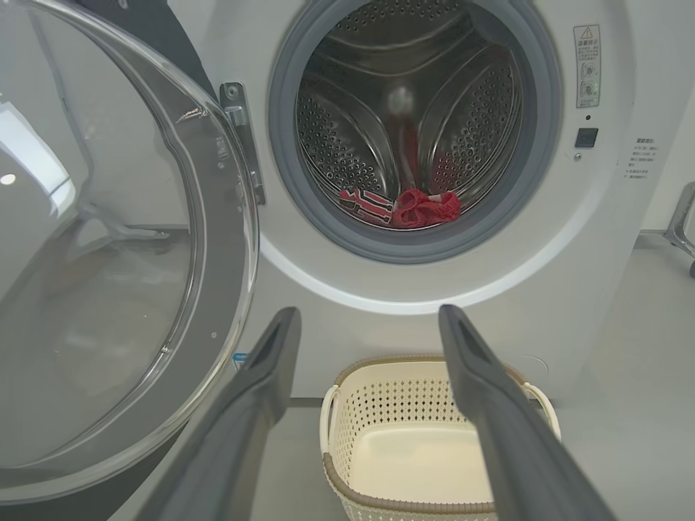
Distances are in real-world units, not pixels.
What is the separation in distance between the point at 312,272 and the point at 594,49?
39.9 cm

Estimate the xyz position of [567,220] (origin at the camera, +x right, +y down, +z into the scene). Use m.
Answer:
(0.268, -0.049, 0.418)

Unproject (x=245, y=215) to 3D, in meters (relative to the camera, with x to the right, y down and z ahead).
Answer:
(-0.083, -0.037, 0.295)

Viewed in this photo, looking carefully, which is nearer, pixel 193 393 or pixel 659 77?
pixel 193 393

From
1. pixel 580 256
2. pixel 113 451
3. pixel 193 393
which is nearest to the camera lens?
pixel 113 451

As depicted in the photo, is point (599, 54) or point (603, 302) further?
point (603, 302)

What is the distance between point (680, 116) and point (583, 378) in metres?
0.49

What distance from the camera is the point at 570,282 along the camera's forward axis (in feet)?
1.47

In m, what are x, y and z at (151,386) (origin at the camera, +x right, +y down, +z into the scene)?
(-0.147, 0.095, 0.266)

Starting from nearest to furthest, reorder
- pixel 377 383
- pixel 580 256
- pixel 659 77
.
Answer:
pixel 659 77 → pixel 580 256 → pixel 377 383

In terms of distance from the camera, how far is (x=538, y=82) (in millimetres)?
353

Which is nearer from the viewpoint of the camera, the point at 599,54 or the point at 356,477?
the point at 599,54

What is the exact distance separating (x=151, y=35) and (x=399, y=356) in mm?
471

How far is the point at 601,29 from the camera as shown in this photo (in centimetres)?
32.0

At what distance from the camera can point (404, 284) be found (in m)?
0.49

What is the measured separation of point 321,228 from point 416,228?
142mm

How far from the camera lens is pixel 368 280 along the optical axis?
494mm

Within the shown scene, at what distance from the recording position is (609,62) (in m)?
0.33

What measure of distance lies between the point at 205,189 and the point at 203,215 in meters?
0.02

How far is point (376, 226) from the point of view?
0.52 metres

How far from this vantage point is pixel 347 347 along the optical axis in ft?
1.77

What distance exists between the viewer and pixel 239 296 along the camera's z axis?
29.8 centimetres

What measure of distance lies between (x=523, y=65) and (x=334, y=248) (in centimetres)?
29.5
